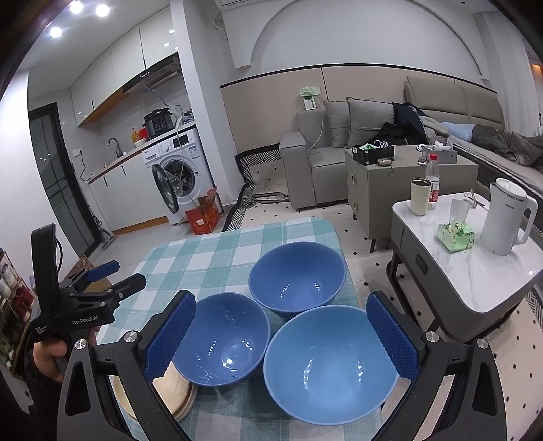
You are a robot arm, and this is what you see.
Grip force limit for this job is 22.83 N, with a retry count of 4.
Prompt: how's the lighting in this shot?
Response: Bright and fairly even

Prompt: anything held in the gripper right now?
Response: Nothing that I can see

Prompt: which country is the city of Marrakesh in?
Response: Morocco

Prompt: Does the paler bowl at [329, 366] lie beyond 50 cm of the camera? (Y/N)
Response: N.

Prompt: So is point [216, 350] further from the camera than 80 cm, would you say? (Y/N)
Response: N.

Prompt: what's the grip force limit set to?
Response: 22.83 N

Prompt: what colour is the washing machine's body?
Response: White

